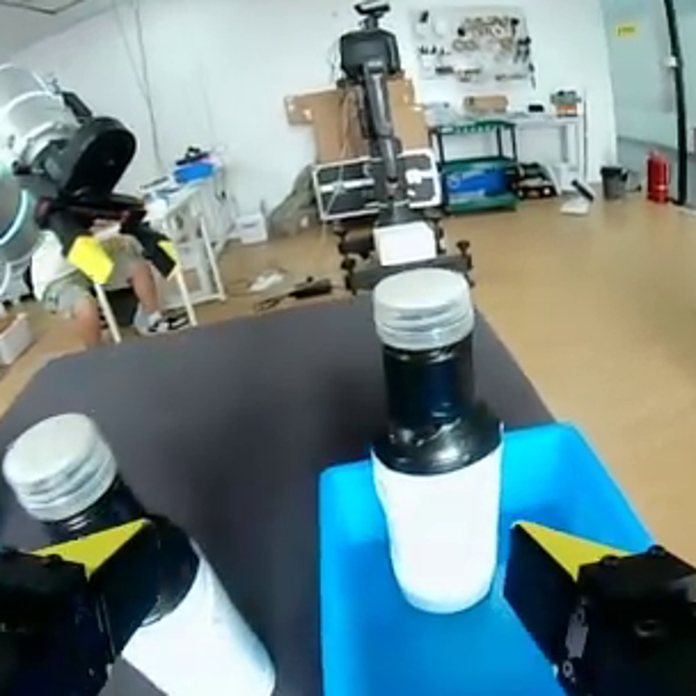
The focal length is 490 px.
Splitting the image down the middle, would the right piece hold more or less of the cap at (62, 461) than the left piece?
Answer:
less
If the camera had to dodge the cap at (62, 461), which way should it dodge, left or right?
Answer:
right
